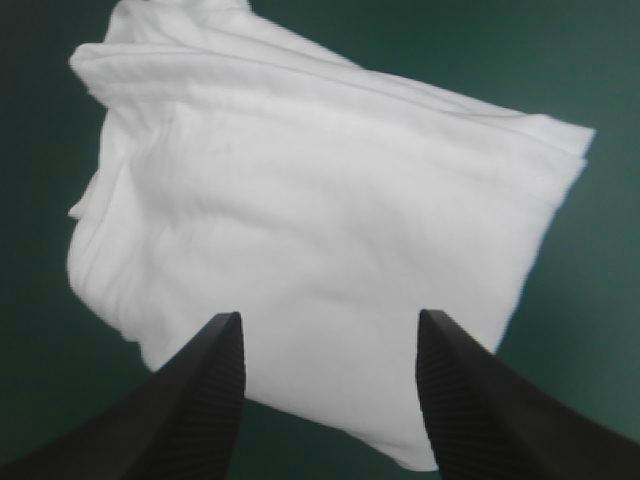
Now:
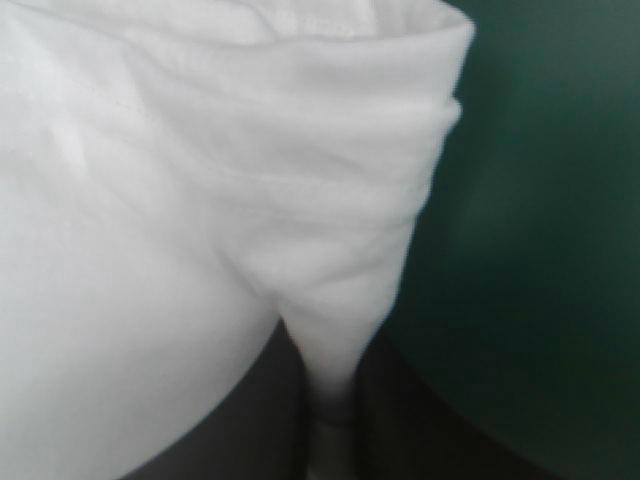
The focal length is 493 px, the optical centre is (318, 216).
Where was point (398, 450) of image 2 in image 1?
on the gripper
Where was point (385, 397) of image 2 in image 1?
on the gripper
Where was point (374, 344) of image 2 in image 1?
on the gripper
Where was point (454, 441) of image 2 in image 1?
on the gripper
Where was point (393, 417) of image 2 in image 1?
on the gripper
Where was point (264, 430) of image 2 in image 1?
on the gripper
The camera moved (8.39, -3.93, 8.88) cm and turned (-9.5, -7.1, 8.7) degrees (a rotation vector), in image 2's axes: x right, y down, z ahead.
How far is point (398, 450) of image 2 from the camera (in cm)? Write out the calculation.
Match in image 1: it moves with the camera, so can't triangulate
Estimated depth ~ 6.5 cm
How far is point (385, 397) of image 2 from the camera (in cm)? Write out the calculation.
Match in image 1: it moves with the camera, so can't triangulate
Estimated depth ~ 8.1 cm
